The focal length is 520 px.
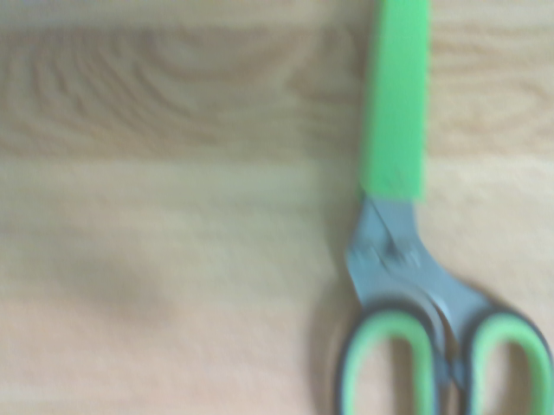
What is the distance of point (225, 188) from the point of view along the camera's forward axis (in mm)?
194

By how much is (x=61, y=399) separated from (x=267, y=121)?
125mm

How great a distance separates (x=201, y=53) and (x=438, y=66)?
0.09 m

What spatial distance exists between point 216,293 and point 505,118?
12.4 cm

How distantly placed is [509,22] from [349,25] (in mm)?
59

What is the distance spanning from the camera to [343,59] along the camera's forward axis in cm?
19.7

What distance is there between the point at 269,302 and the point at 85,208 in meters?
0.08

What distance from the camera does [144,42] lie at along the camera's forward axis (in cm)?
19.8

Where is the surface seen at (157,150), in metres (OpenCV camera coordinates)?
(-0.045, -0.020, 0.195)

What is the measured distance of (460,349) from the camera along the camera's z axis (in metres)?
0.18

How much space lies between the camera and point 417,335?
0.18m

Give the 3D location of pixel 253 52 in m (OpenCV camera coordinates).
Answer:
(-0.009, -0.057, 0.197)

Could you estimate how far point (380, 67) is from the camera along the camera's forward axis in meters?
0.18

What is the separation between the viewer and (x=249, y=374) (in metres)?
0.19

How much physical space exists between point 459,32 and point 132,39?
122 mm

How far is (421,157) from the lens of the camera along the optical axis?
0.573 ft

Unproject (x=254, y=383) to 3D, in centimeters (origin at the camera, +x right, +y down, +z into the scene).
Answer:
(-0.8, 6.5, 18.9)

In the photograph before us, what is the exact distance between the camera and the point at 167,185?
19.4 centimetres
